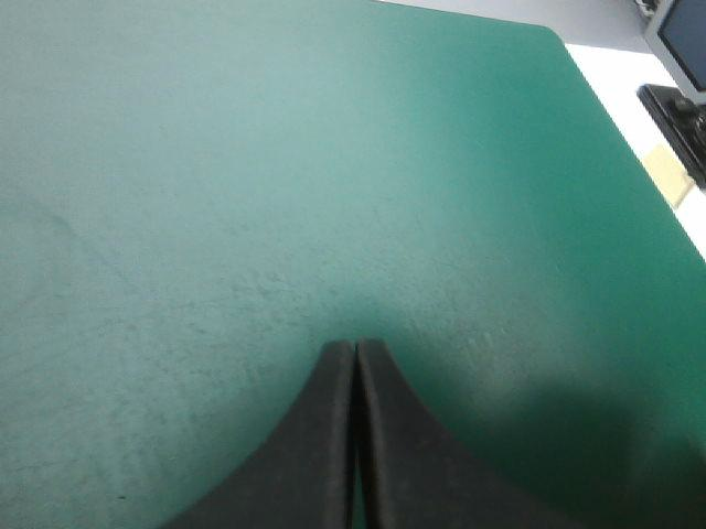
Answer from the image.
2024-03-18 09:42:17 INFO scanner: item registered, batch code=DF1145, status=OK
What's the distance between point 545,357 and the teal-green cover at 276,166 in centimetres? Roughly is fine. Answer: I get 27 centimetres.
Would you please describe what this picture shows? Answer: The picture shows a broad, mostly bare green surface with dark gripper fingers at the bottom, and part of a grey-framed object with a dark panel beside a black item at the upper right.
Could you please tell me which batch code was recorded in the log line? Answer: DF1145
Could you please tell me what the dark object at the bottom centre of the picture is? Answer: The gripper's fingers
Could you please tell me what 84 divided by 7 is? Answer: 84 divided by 7 is 12.
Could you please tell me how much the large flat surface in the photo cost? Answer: I'm sorry, but I can't tell its price from a photo.
